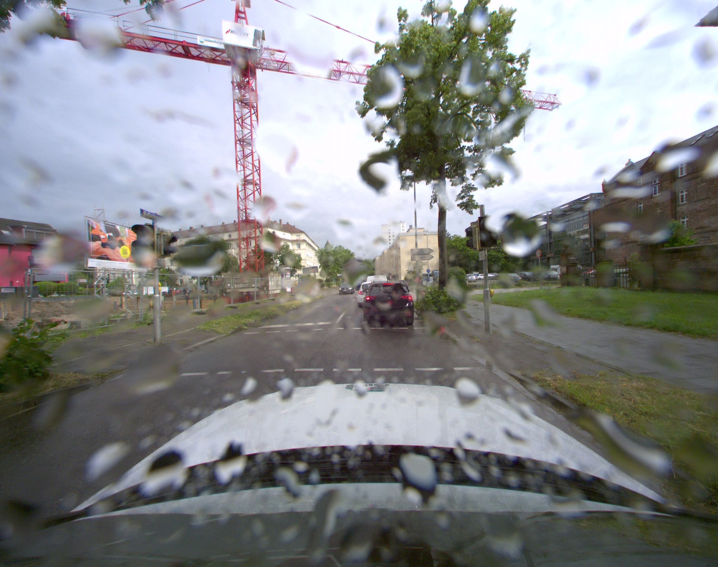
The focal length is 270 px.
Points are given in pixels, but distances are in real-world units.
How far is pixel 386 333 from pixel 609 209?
64.7 m

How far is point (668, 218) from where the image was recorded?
40.5 meters

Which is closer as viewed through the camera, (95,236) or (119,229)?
(95,236)

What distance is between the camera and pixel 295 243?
78.5 m

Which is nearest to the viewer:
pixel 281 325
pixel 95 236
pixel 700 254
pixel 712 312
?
pixel 712 312

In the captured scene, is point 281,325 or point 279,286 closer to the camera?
point 281,325

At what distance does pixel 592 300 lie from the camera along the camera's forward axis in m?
10.4

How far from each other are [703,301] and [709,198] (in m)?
46.1

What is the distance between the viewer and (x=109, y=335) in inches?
328

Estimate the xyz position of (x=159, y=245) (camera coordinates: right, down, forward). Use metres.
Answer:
(-5.45, -0.95, 7.17)

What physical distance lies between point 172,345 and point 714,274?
20.8m

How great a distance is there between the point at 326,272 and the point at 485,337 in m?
61.4

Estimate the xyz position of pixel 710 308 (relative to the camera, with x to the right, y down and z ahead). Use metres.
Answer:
(9.57, 0.71, 7.41)

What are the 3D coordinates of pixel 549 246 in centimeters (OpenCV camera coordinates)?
(4778, -903, 6932)

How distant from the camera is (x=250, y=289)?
2828cm

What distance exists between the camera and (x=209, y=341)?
7.94 m

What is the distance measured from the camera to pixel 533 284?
30.3 m

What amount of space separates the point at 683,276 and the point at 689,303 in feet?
23.0

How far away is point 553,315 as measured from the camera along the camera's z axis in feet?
28.9

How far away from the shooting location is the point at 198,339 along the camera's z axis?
8025 millimetres

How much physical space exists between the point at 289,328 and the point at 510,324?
6981 mm

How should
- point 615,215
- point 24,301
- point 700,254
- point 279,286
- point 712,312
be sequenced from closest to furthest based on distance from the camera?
point 712,312, point 700,254, point 279,286, point 24,301, point 615,215

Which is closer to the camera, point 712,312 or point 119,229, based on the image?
point 712,312
